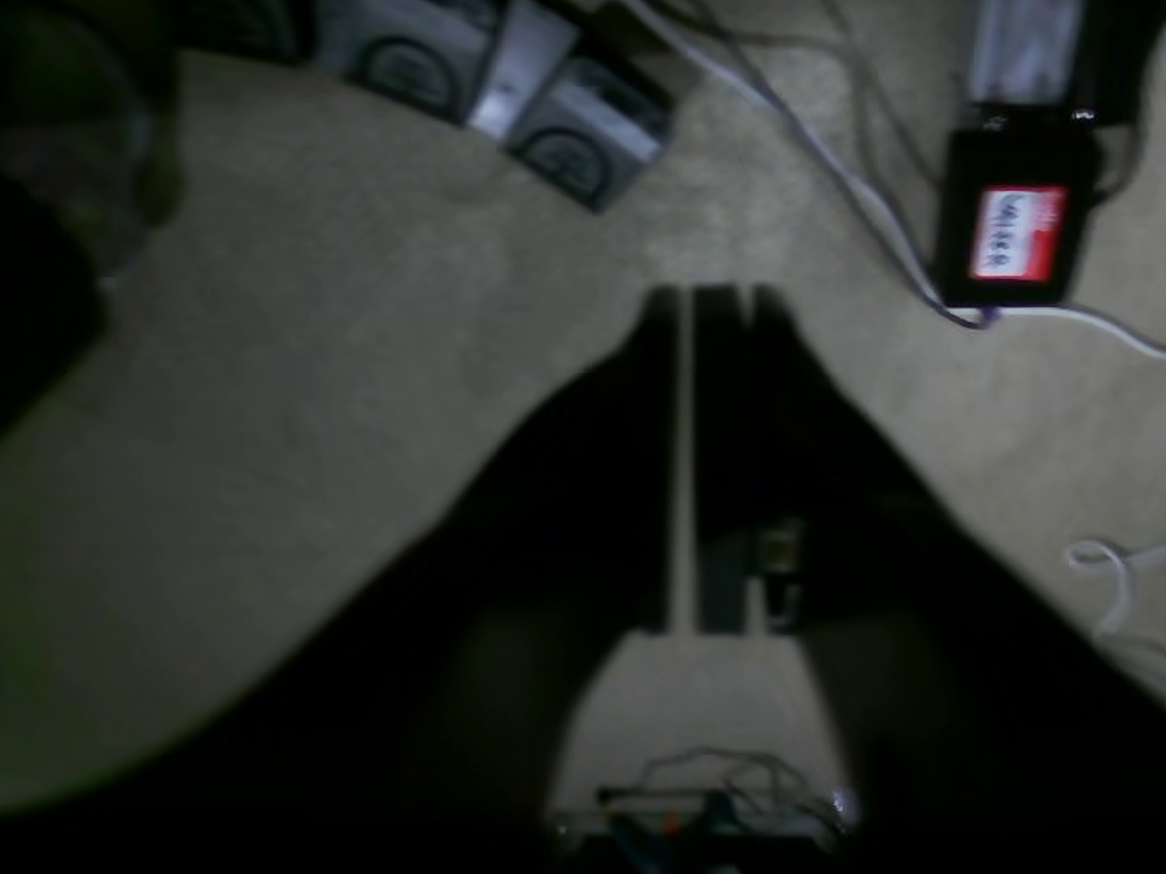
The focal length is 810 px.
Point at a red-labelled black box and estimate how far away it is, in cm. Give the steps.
Position in the image: (1014, 217)
Edge pixels: (1008, 306), (1029, 113)
Size in pixels = √((1029 − 1008)² + (306 − 113)²) = 194 px
True size ≈ 14.4 cm
Distance = focal length × true size ÷ size in pixels = 810 × 14.4 ÷ 194 = 60.1 cm
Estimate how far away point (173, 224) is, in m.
0.69
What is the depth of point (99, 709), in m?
1.23
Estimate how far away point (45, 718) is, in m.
1.25
